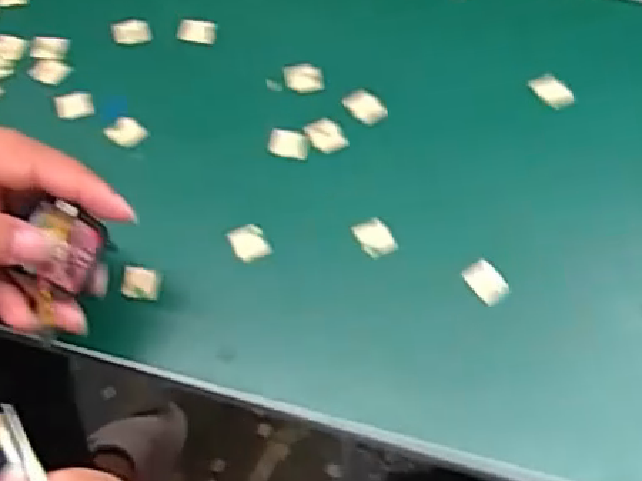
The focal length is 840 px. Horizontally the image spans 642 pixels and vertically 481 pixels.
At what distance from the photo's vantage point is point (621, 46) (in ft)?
1.607

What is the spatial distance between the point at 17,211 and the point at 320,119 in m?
0.177

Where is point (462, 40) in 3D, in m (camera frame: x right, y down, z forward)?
(0.085, -0.120, 0.499)

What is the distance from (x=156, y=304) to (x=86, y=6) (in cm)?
20.9

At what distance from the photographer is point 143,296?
1.436 ft

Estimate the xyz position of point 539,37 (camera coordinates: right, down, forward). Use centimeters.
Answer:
(13.1, -12.2, 49.7)

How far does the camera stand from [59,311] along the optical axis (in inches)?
14.79

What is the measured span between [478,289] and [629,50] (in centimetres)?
18.1

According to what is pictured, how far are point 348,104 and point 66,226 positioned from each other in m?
0.179

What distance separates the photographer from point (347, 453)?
111.9cm

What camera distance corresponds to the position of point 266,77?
0.489 metres

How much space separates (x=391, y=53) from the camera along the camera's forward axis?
0.493 meters

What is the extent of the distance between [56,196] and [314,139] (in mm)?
158

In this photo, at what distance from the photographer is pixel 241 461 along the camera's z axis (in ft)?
3.632

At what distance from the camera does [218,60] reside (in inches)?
19.67

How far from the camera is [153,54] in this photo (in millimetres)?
504

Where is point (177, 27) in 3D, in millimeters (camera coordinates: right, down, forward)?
(-88, -131, 510)

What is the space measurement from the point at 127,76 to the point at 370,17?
150 millimetres
